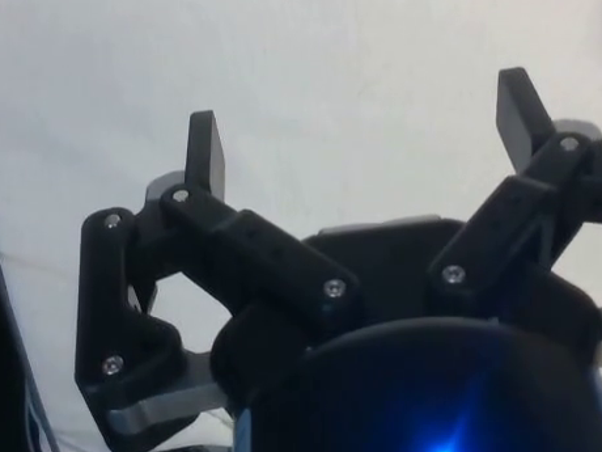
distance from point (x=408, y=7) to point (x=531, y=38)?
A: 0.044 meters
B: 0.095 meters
B: 0.095 meters

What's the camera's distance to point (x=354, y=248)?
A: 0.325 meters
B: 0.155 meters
B: 0.155 meters

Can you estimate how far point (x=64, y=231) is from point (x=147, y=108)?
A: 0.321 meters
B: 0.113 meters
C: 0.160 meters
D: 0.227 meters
C: 0.160 meters

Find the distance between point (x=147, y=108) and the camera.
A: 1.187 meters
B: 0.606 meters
B: 0.606 meters

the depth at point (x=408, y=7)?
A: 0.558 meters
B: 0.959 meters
A: 0.558 meters

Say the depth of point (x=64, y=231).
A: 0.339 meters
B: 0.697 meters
B: 0.697 meters

